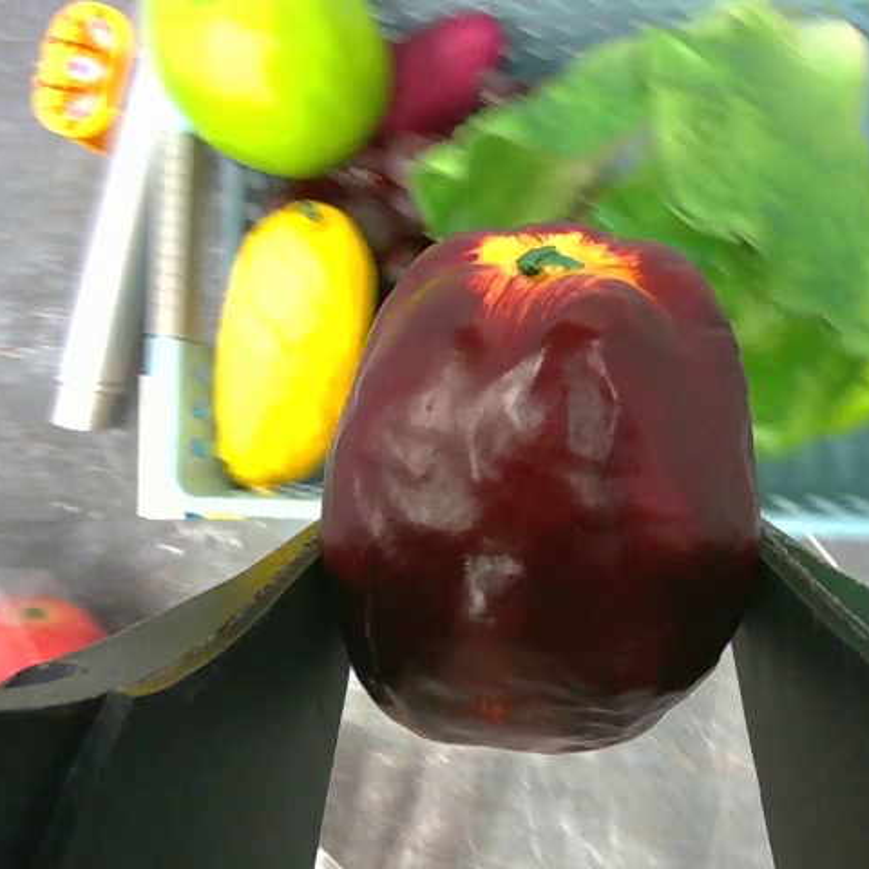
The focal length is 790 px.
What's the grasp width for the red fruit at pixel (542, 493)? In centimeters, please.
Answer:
~6.4 centimeters
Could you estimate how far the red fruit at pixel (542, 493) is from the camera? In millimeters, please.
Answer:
~99 millimeters
